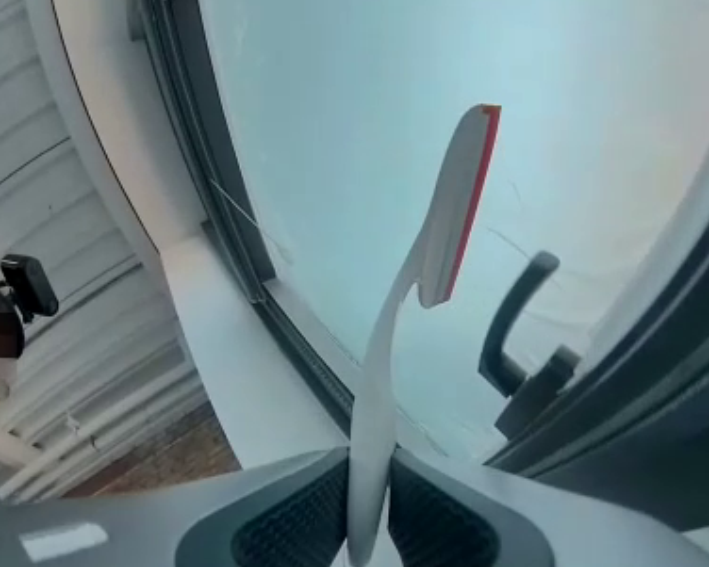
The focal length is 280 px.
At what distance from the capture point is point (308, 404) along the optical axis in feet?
2.22

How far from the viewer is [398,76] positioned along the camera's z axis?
0.596 ft

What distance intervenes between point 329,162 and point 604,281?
297 mm

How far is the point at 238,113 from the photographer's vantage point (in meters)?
0.52

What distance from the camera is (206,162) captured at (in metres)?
0.59

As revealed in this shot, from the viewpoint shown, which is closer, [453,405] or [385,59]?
[385,59]

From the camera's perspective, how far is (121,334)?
153.4 centimetres

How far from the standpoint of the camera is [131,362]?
164.5 cm

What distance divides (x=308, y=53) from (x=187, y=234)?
1.36m

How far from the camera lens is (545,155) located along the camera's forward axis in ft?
0.41

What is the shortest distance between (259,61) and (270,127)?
10.1 centimetres

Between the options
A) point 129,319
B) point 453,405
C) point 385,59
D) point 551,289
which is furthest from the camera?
point 129,319

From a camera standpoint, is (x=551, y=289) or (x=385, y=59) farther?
(x=385, y=59)

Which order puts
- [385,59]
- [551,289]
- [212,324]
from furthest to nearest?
[212,324] > [385,59] > [551,289]

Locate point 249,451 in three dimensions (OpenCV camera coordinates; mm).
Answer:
(-254, 390, 590)

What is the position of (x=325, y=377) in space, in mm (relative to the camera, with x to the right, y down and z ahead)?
(-70, 218, 640)

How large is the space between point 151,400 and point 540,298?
2030mm

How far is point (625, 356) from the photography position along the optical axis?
0.260ft

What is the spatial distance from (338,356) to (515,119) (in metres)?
0.61

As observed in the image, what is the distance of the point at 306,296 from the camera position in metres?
0.74

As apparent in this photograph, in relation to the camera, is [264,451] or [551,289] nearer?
[551,289]

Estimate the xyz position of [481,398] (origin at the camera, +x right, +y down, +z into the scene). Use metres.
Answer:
(0.139, 0.125, 0.279)

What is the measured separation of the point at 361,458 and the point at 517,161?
0.17 metres
